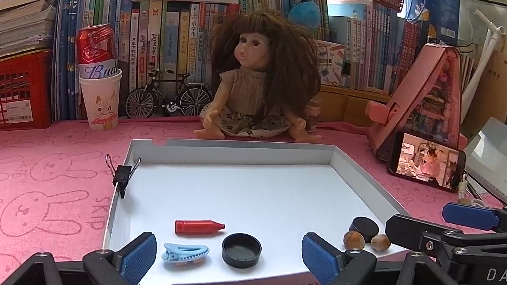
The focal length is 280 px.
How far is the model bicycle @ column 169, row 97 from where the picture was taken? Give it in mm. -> 535 millimetres.
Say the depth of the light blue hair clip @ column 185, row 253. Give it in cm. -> Estimated at 21.7 centimetres.
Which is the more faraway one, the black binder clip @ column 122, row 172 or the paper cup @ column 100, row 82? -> Looks like the paper cup.
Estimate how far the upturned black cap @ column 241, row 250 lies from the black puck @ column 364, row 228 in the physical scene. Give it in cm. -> approx 14.2 centimetres
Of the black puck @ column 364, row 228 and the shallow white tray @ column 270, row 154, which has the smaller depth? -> the black puck
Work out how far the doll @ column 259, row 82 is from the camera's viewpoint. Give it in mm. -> Depth: 465 millimetres.
